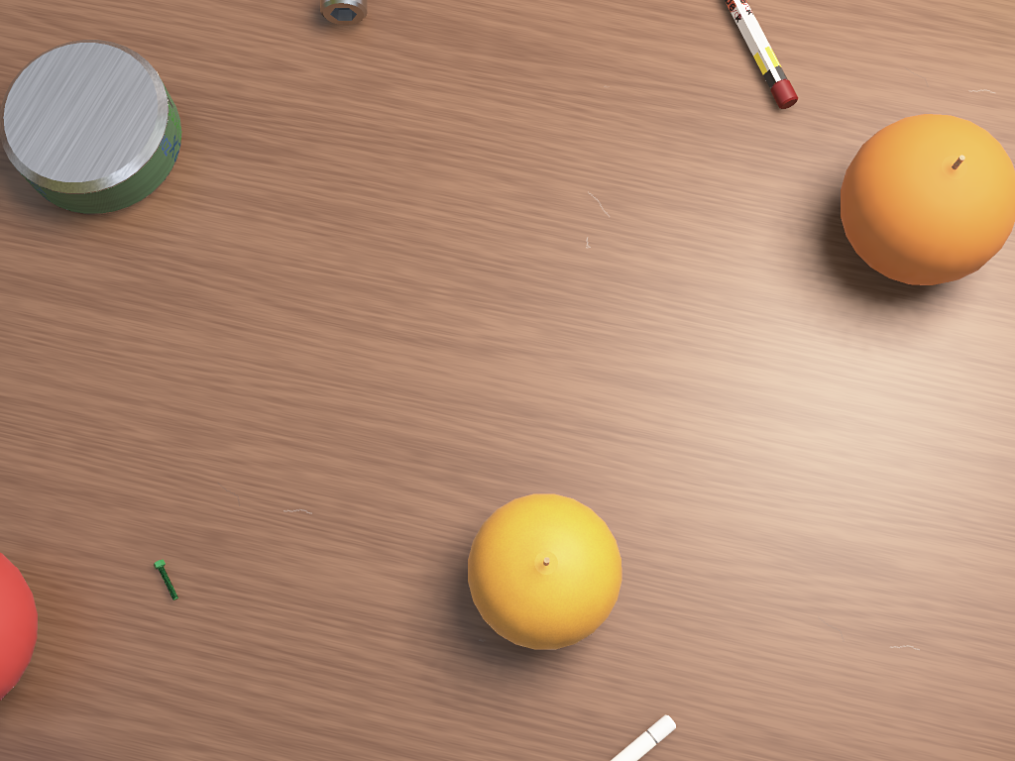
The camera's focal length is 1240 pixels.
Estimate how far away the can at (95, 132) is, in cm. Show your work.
Real size ≈ 8.8 cm
Edge pixels: (37, 55), (144, 197)
Apparent size = √((144 - 37)² + (197 - 55)²) = 178 px
Distance = focal length · real size / apparent size = 1240 · 8.8 / 178 = 61.3 cm
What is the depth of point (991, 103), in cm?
65.7
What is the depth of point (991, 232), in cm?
57.1
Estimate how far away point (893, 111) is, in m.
0.66
